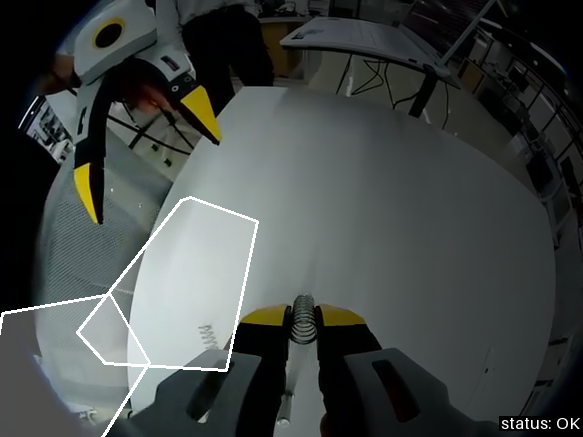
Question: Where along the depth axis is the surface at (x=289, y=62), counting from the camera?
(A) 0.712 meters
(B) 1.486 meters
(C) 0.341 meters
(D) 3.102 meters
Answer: B

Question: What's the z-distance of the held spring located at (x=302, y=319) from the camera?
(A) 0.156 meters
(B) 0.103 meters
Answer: B

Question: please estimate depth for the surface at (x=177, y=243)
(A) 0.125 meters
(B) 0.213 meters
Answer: B

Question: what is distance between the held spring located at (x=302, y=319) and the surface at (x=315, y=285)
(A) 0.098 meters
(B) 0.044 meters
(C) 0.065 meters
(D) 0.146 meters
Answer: A

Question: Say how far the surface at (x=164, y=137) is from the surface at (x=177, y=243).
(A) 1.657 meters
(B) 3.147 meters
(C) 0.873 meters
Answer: A

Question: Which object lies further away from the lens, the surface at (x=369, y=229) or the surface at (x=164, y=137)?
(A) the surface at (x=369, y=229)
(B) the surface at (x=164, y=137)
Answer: B

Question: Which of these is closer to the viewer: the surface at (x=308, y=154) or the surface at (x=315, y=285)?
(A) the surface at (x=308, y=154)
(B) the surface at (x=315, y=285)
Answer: B

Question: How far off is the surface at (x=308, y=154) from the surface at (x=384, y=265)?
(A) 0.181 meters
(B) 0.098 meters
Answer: A

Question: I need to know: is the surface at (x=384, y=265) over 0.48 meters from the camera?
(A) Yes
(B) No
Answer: B

